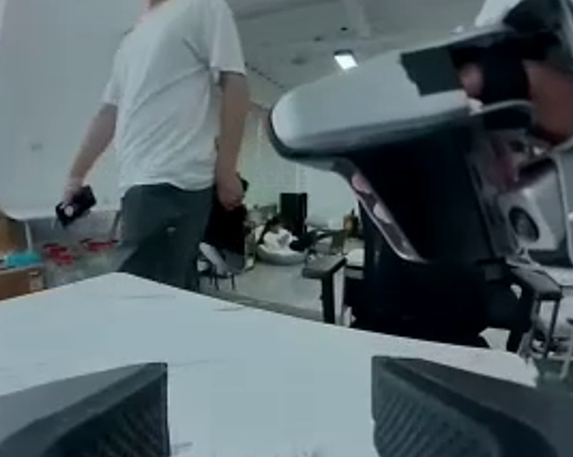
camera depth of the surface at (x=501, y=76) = 11 cm
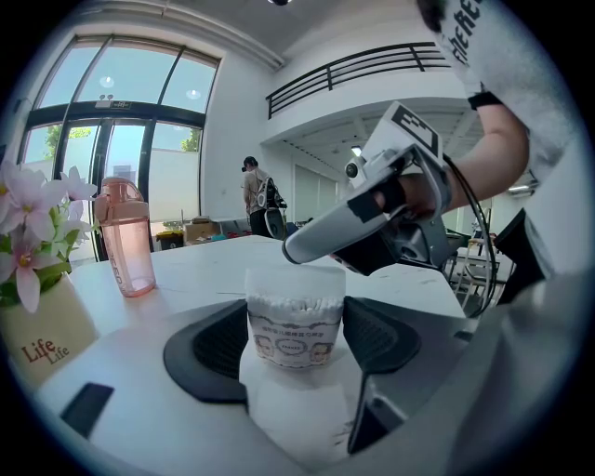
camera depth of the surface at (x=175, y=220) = 186 cm
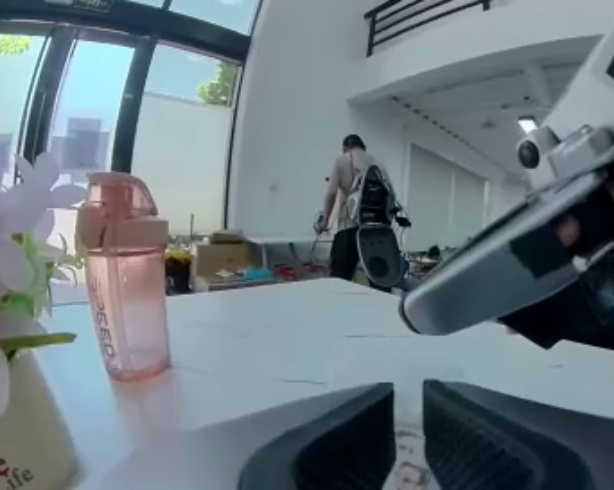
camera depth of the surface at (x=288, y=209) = 265 cm
